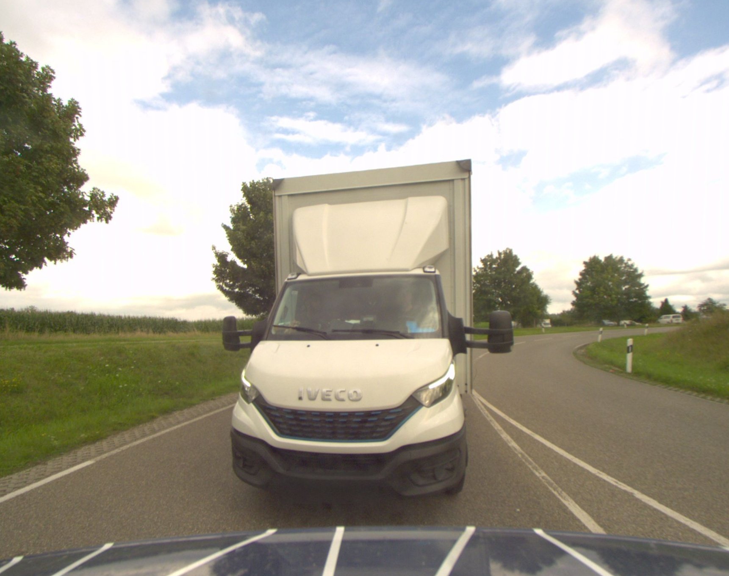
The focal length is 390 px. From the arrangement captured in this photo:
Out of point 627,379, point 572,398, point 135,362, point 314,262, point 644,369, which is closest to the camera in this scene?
point 314,262

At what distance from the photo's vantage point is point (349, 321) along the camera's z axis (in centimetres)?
453

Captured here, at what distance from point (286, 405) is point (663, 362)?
19.4 m

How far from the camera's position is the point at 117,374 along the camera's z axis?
8.68 metres

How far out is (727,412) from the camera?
7.75 metres

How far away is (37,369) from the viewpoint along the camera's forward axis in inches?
293

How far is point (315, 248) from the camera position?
452 centimetres

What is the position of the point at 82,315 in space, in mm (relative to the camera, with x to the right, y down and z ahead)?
(-20734, 1951, 26964)

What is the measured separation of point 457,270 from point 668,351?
64.5ft

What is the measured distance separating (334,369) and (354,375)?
0.22 meters

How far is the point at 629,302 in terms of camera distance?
59439 millimetres

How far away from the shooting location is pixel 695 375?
13.4m

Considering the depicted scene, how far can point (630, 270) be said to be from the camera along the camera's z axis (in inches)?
2372

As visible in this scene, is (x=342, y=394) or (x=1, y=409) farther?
(x=1, y=409)

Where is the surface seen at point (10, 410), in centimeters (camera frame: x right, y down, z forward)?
(-619, 210, 614)

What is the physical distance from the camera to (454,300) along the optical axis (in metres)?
4.81

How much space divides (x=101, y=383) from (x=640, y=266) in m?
70.5

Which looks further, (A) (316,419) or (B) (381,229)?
(B) (381,229)

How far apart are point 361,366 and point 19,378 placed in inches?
305

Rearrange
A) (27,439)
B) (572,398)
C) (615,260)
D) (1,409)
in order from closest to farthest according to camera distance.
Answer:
(27,439), (1,409), (572,398), (615,260)

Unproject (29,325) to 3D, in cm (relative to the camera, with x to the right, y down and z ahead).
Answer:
(-2117, 233, 2289)

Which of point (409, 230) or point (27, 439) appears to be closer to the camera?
point (409, 230)

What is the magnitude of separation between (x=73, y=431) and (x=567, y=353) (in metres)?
20.8
